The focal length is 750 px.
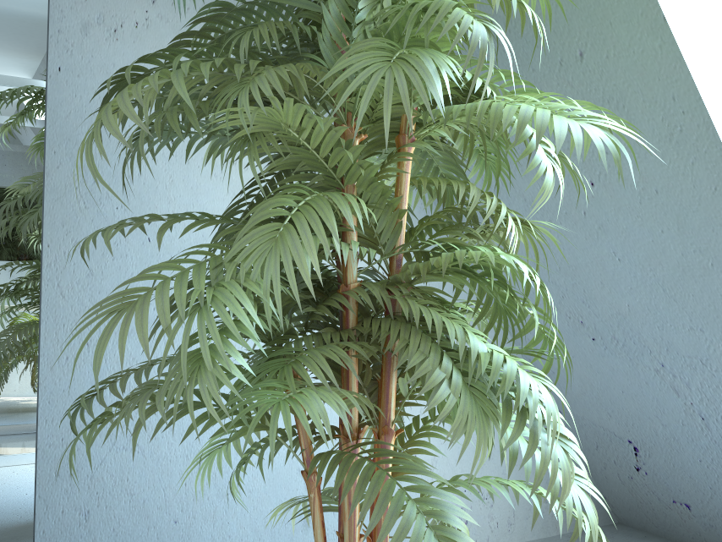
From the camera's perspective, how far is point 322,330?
120cm

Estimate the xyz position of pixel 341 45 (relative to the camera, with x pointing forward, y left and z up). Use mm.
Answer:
(1218, 33, 369)

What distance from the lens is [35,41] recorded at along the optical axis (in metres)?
2.03

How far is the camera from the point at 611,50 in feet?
5.83

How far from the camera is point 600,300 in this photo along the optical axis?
236cm

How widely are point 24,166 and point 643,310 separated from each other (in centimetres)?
181

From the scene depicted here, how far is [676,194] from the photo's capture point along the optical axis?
190cm

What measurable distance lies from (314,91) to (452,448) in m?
1.81

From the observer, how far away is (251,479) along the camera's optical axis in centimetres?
230

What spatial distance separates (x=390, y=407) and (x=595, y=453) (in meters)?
1.93

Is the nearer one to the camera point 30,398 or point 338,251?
point 338,251

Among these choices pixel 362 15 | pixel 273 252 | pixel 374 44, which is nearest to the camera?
pixel 374 44

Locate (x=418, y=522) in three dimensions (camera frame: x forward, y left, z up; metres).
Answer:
(1.03, -0.08, -0.34)

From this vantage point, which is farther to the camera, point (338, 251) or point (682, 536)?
point (682, 536)

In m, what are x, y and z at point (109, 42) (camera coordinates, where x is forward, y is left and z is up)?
(2.12, 0.72, 0.65)

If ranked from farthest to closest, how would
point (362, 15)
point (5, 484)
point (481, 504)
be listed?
point (481, 504) → point (5, 484) → point (362, 15)

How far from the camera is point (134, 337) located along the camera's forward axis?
2131mm

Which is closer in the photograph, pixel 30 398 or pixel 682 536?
pixel 30 398

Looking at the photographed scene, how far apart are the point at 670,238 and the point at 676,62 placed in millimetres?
509

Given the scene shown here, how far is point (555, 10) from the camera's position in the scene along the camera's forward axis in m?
1.82

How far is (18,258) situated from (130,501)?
29.5 inches

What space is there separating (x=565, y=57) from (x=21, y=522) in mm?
1863

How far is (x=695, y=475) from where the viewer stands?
8.37 feet
